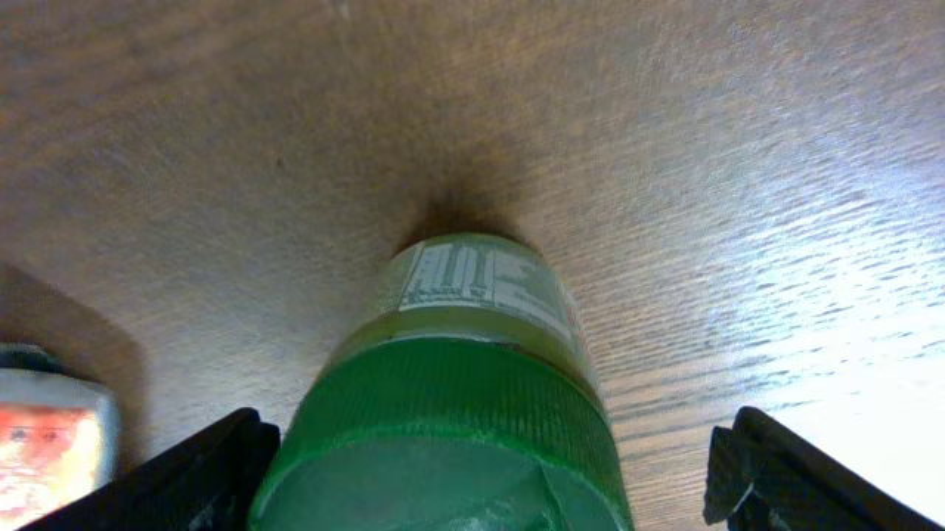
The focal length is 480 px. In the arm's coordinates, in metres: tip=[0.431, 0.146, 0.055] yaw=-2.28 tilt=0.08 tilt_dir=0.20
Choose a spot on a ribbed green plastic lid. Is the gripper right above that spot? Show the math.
Ribbed green plastic lid: pixel (464, 403)
Where the gripper would land: (481, 300)
Offset right in the image ≈ 0.000 m
Offset up in the image ≈ 0.023 m (as if seen from straight overhead; perspective puts the point's pixel below the landing spot)
Image right, in the arm's axes = (cos(yaw), sin(yaw)) = (cos(-2.28), sin(-2.28)) = (-0.651, -0.759)
Image up, in the arm's axes = (-sin(yaw), cos(yaw)) = (0.759, -0.651)
Move = offset right * image right + offset up * image up = 0.000 * (-0.651, -0.759) + 0.023 * (0.759, -0.651) = (0.017, -0.015) m
Target = tip + move = (0.431, 0.146) + (0.017, -0.015) = (0.448, 0.131) m
Length of the move = sqrt(0.017^2 + (-0.015)^2) = 0.023 m
Lined up (within 0.02 m)? 0.023 >= 0.02, so no
